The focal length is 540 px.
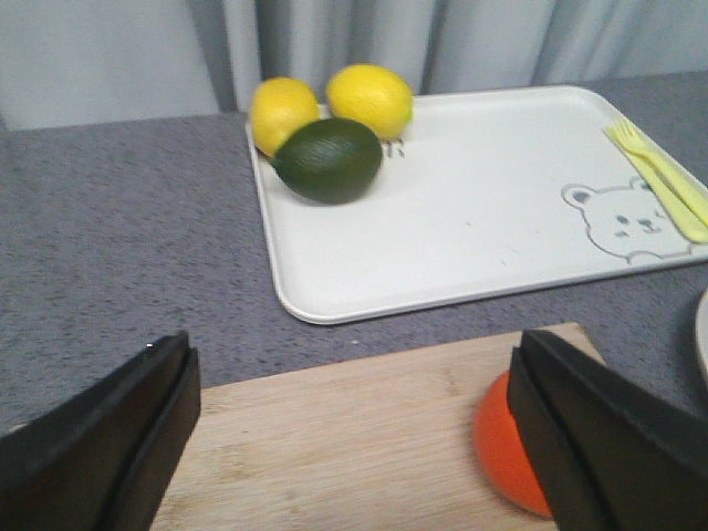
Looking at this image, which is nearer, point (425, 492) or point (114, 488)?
point (114, 488)

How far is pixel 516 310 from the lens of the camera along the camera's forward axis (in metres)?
0.378

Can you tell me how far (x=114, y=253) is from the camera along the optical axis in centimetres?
39.5

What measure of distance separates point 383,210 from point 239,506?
25.1cm

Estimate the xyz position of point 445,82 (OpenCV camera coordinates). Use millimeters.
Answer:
(104, -182, 626)

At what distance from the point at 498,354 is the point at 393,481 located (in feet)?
0.338

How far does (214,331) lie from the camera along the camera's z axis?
13.81 inches

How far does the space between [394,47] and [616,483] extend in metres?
0.539

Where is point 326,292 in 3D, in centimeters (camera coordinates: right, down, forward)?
(-1.9, 3.6, 37.6)

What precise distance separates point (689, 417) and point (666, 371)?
323 millimetres

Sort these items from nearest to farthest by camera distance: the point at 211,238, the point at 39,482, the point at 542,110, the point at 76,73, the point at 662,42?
the point at 39,482
the point at 211,238
the point at 76,73
the point at 542,110
the point at 662,42

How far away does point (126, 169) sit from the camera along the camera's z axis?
468mm

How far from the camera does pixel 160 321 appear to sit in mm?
354

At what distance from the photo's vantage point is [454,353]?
330mm

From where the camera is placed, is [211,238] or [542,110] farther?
[542,110]

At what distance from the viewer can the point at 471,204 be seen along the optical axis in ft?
1.500

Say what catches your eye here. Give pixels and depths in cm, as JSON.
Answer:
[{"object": "orange", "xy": [503, 448], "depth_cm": 25.1}, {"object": "dark green fruit", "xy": [329, 160], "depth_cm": 40.7}]

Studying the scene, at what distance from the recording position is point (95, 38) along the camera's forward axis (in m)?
0.466
